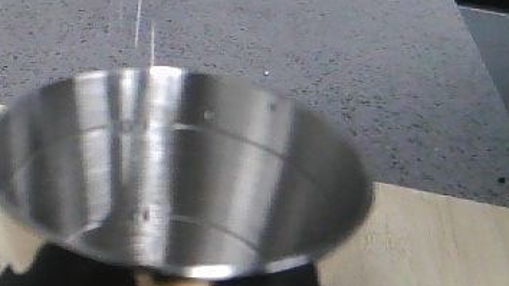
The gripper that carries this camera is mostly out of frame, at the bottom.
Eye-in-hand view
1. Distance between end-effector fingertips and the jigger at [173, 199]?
approx 1.7 centimeters
